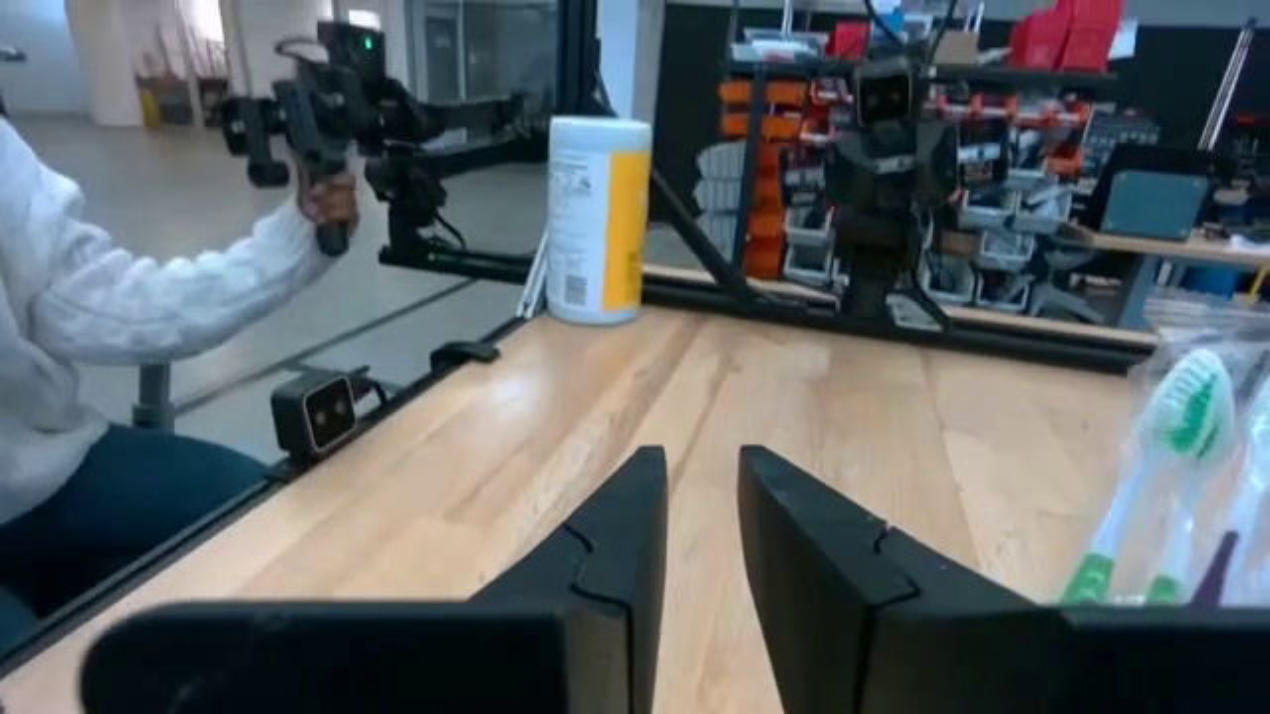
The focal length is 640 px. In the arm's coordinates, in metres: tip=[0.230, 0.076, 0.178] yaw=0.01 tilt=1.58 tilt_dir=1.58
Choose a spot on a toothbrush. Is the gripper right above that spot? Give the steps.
Toothbrush: at (1215, 397)
Spot straight below the gripper: below the image
Offset right in the image ~ 0.157 m
Offset up in the image ~ 0.073 m
Image right, in the arm's axes = (cos(yaw), sin(yaw)) = (cos(0.01), sin(0.01)) = (1.000, 0.010)
Image up, in the arm's axes = (-sin(yaw), cos(yaw)) = (-0.010, 1.000)
Move = offset right * image right + offset up * image up = 0.157 * (1.000, 0.010) + 0.073 * (-0.010, 1.000) = (0.156, 0.075) m
Target = tip + move = (0.230, 0.076) + (0.156, 0.075) = (0.386, 0.151) m
Distance to move = sqrt(0.156**2 + 0.075**2) = 0.173 m
Lined up (within 0.02 m)? 0.173 >= 0.02, so no
